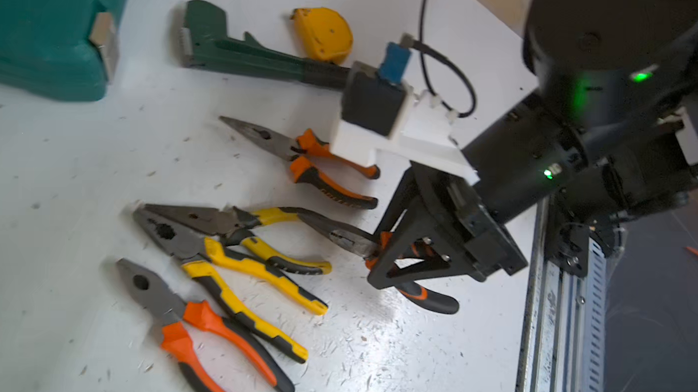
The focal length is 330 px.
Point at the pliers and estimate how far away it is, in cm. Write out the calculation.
Location: (292, 148)
Edges: (291, 173), (313, 133)
Size in the image = √((313 − 291)² + (173 − 133)²) = 46 px
True size ≈ 4.2 cm
Depth = focal length × true size ÷ size in the image = 330 × 4.2 ÷ 46 = 30.1 cm
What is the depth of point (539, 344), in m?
0.40
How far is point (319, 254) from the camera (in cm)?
31.9
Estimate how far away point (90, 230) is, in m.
0.25
